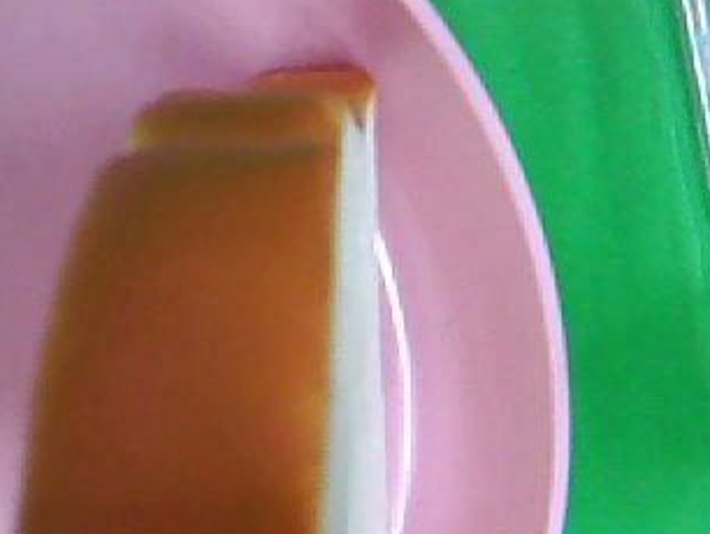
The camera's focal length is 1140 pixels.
what is distance of pixel (418,302) to the camera
Tell me briefly.
Answer: Its depth is about 20.2 centimeters.
whats closer to the camera pixel (511,19) or pixel (172,405)
Tell me briefly.
Answer: Closer: pixel (172,405)
What distance is there between pixel (490,49) and pixel (172,405)? Tell me briefly.
Answer: I'd say 17.3 centimeters.
Estimate the camera's range to pixel (490,49). Tell me briefly.
Answer: Depth: 22.3 centimeters.
How far does pixel (256,321) lie from the point of view of this shot? Tell me briefly.
Answer: That's 6.4 centimeters.
